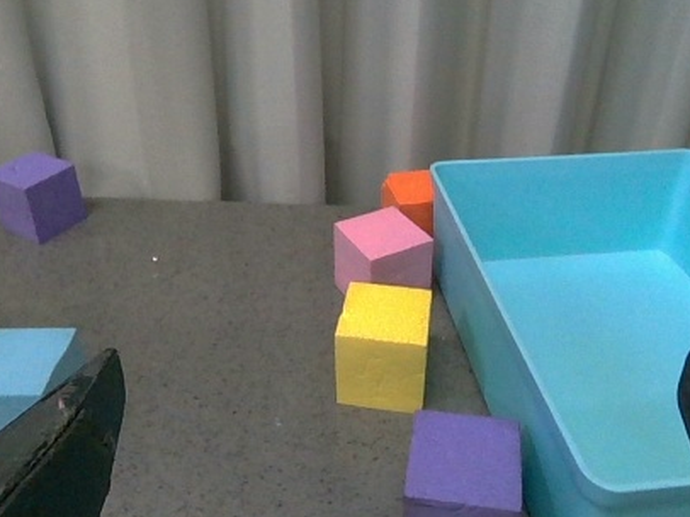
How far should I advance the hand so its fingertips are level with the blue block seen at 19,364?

It's 9.2 in.

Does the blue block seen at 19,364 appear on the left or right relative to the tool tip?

Looks like left.

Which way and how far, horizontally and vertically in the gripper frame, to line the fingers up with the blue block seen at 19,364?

It's 7.9 in to the left and 8.5 in down.

